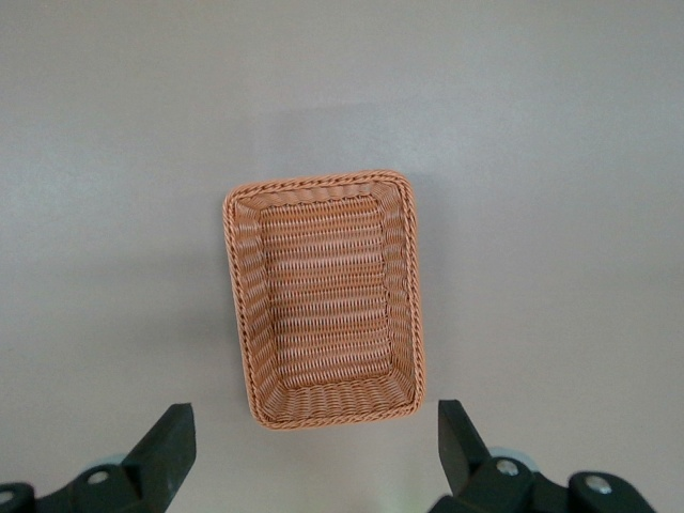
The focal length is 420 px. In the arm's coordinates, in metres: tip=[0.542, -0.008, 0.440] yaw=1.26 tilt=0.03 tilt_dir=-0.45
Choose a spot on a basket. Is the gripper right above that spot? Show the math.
Basket: pixel (322, 246)
Going straight down, the gripper lands at: (335, 254)
Error right in the image ≈ -0.019 m
Error up in the image ≈ 0.013 m
Image right, in the arm's axes = (cos(yaw), sin(yaw)) = (cos(1.26), sin(1.26)) = (0.306, 0.952)
Image up, in the arm's axes = (-sin(yaw), cos(yaw)) = (-0.952, 0.306)
Move = error right × image right + error up × image up = -0.019 × (0.306, 0.952) + 0.013 × (-0.952, 0.306) = (-0.018, -0.014) m
Target = tip + move = (0.542, -0.008) + (-0.018, -0.014) = (0.524, -0.022) m
Length of the move = √((-0.018)² + (-0.014)²) = 0.023 m
Lined up (within 0.02 m)? 0.023 ≥ 0.02, so no
